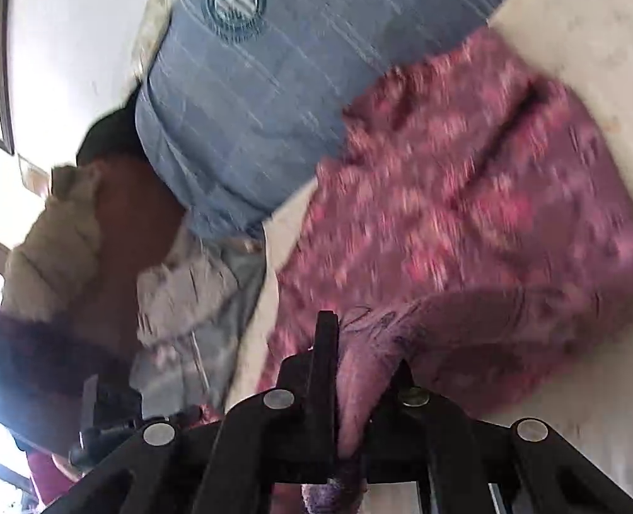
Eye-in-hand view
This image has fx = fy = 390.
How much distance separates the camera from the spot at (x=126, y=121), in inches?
about 36.3 inches
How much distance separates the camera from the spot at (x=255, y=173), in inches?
about 28.3 inches
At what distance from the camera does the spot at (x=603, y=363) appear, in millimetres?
about 147 millimetres
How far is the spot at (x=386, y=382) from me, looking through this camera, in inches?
about 3.5 inches
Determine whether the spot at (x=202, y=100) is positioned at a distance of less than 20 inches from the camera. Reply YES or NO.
NO
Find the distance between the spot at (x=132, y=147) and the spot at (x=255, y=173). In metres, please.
about 0.470 metres
